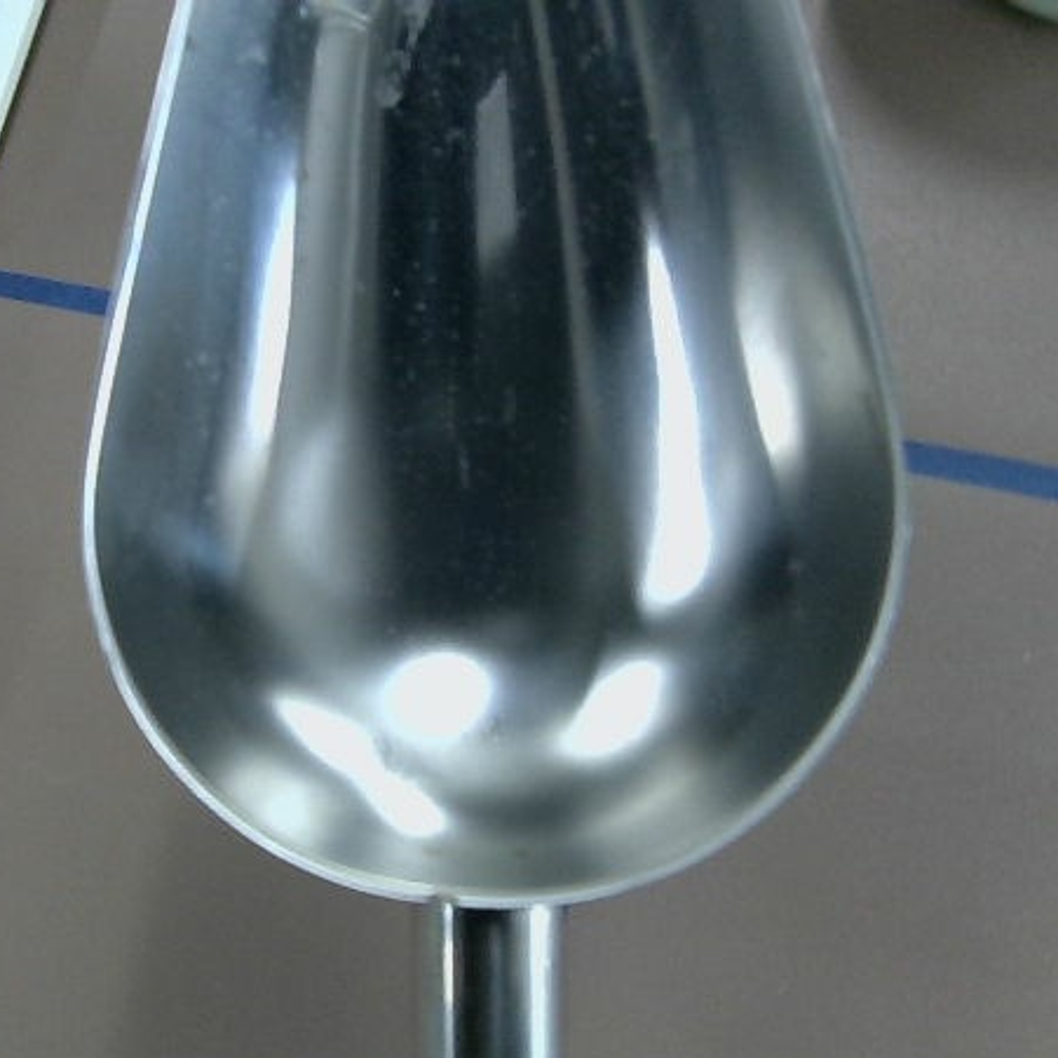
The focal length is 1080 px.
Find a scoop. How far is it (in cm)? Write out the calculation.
Location: (496, 514)
Opposite edges: (87, 563), (899, 563)
Size in pixels = 899 - 87 = 812 px
True size ≈ 11.9 cm
Depth = focal length * true size / size in pixels = 1080 * 11.9 / 812 = 15.8 cm
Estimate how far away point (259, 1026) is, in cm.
32.5
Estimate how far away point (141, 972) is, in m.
0.334
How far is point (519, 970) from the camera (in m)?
0.129
